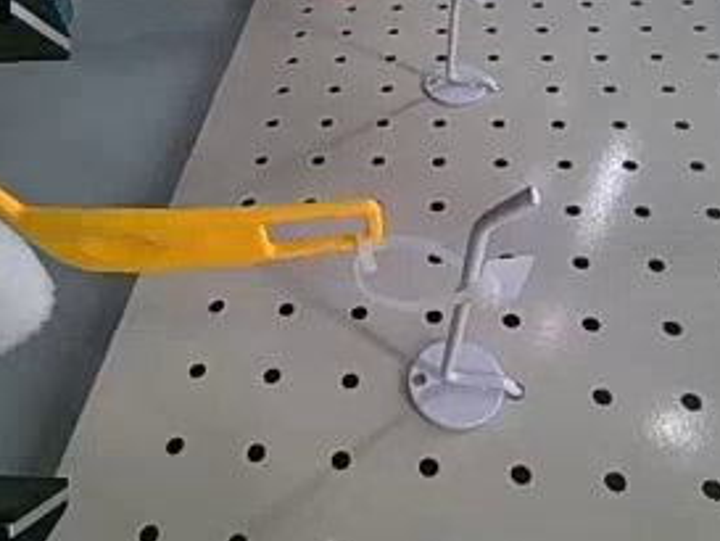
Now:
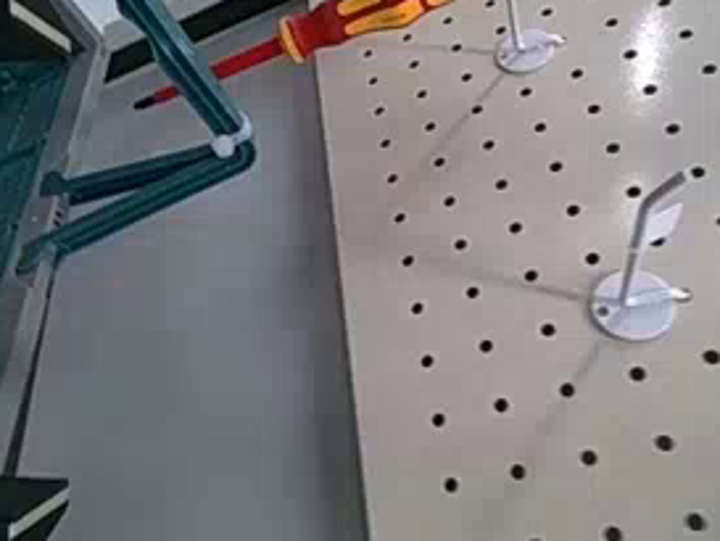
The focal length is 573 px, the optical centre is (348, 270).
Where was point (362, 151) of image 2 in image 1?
[244, 123]
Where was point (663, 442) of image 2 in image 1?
out of view
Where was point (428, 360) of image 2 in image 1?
[199, 370]
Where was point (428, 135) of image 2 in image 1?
[320, 131]
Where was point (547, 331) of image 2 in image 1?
[349, 382]
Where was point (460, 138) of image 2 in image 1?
[352, 144]
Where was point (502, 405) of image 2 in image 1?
[257, 453]
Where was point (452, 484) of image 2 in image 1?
[151, 534]
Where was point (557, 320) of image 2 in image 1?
[365, 373]
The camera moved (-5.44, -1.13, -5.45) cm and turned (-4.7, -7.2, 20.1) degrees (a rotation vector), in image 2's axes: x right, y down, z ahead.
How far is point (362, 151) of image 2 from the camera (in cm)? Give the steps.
In image 1: (244, 123)
Lens distortion: small
With the camera's turn undone = (244, 123) rotated by (4.7, 7.2, -20.1) degrees = (262, 109)
Parallax in x = 262 - 362 = -100 px
Pixels from centre = 262 - 348 = -86 px
Depth = (focal length × move right - pixels from centre × move ahead) / parallax = (573 × (-5.44) - (-86) × (-5.45)) / (-100) = (-3117.12 - 468.7) / (-100) = -3585.82 / (-100) = 35.9 cm
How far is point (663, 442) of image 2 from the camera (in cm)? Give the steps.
In image 1: out of view, so can't triangulate
Depth ≈ 22.4 cm
